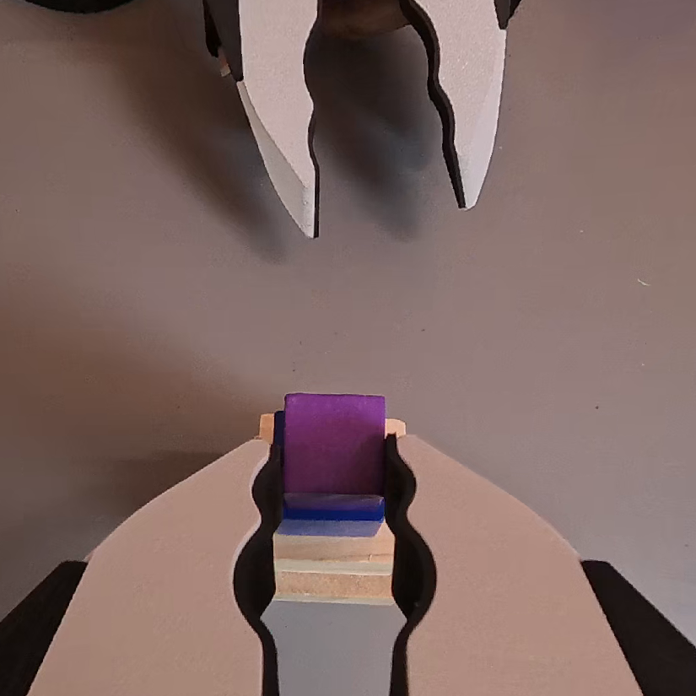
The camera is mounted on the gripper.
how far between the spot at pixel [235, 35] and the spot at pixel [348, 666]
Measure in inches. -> Roughly 9 inches
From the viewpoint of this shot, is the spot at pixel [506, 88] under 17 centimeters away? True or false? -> False
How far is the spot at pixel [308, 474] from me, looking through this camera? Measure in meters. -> Roughly 0.13 meters
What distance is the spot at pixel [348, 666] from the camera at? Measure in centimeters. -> Roughly 23 centimeters
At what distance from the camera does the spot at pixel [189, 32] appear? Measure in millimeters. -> Roughly 345 millimeters
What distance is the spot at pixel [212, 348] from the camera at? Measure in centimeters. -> Roughly 28 centimeters
